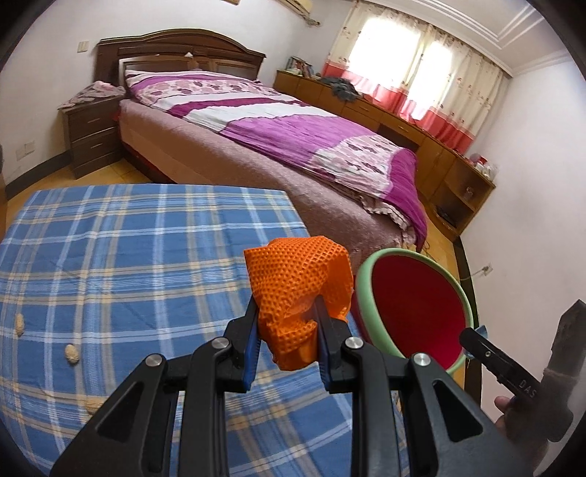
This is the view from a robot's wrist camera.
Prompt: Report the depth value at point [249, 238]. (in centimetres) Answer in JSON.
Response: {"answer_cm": 32.6}

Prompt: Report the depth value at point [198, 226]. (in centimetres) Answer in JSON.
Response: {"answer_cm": 31.0}

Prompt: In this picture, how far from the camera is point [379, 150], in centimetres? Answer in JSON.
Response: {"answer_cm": 124.6}

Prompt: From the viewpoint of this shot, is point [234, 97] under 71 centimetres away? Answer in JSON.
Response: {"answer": false}

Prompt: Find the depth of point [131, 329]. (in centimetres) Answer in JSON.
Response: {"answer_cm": 17.5}

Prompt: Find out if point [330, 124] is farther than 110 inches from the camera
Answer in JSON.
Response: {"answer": false}

